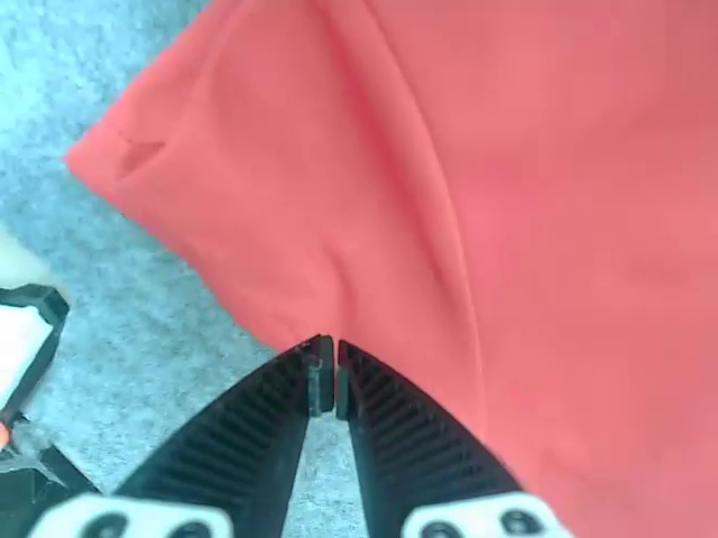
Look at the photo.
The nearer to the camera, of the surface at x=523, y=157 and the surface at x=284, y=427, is the surface at x=284, y=427.
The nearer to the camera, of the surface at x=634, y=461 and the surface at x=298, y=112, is the surface at x=298, y=112.
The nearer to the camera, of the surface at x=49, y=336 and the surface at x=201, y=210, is the surface at x=201, y=210.
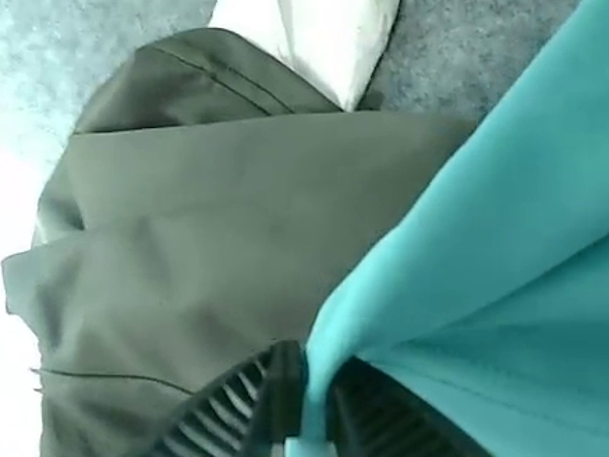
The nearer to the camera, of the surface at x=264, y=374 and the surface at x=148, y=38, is the surface at x=264, y=374.
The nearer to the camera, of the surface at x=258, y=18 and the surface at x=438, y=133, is the surface at x=438, y=133.
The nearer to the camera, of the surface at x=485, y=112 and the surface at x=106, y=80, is the surface at x=485, y=112.
